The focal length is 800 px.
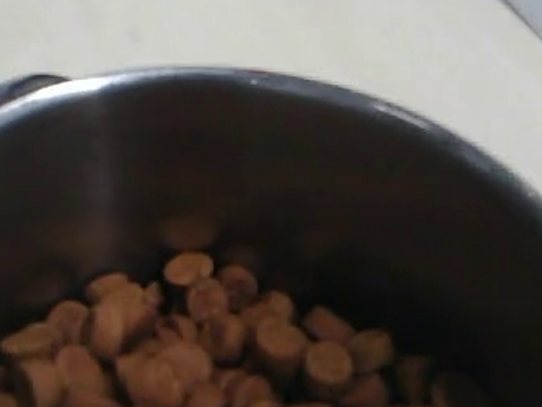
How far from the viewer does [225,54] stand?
418mm

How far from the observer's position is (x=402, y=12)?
49.5 centimetres

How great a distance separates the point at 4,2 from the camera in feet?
1.27

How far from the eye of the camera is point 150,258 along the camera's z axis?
12.5 cm

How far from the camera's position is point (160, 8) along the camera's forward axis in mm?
425

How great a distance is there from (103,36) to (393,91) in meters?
0.16

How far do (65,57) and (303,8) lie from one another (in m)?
0.15

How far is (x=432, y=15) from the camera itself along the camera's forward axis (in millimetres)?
503

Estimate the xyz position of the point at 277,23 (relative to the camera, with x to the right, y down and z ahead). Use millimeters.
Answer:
(4, -101, 449)

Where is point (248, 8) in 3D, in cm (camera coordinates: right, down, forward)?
(-1.2, -11.0, 44.9)

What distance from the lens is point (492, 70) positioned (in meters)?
0.48

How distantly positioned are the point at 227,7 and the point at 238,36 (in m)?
0.03

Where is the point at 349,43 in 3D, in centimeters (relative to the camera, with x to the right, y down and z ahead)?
(4.4, -9.1, 45.8)

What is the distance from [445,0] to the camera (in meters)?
0.52

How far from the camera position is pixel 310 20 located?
46.1cm
